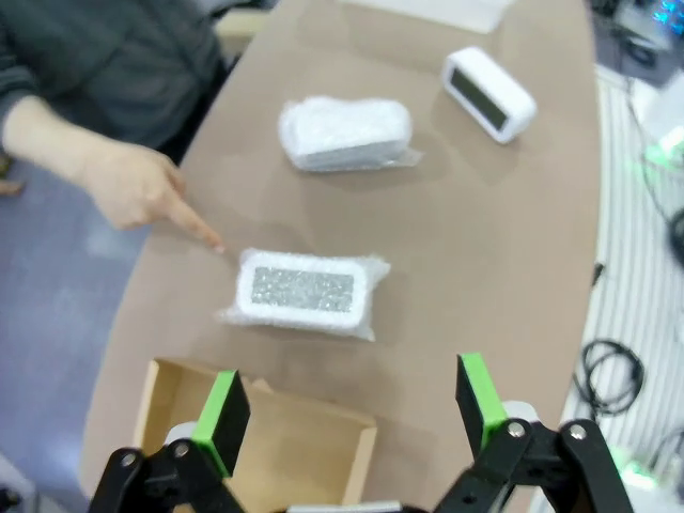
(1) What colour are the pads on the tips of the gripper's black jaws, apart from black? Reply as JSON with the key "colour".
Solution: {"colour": "green"}
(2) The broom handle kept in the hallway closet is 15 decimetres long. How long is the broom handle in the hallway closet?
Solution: 15 decimetres
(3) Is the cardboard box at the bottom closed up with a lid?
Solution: No, it's open.
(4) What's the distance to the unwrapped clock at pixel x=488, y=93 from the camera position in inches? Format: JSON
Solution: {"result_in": 17.9}
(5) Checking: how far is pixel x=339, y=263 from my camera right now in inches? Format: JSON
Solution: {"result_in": 16.5}
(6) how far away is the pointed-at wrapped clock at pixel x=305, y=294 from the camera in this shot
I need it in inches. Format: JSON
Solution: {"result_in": 16.2}
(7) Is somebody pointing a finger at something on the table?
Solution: Yes, someone is pointing.
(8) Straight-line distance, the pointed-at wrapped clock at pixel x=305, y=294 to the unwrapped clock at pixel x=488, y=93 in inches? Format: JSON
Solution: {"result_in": 13.7}
